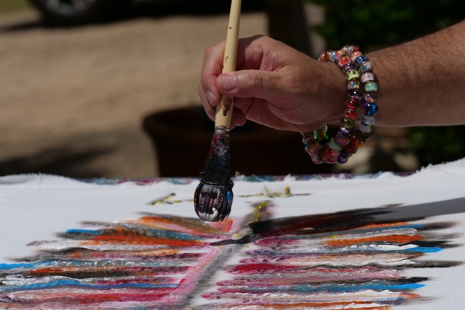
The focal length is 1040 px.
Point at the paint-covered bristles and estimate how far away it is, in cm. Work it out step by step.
Position in the image: (215, 181)
Edge pixels: (211, 221), (221, 127)
Apparent size = √((221 - 211)² + (221 - 127)²) = 95 px
Real size ≈ 6.8 cm
Depth = focal length · real size / apparent size = 1040 · 6.8 / 95 = 74.4 cm
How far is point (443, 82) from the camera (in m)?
0.81
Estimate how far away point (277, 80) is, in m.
0.75
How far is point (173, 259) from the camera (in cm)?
75.0
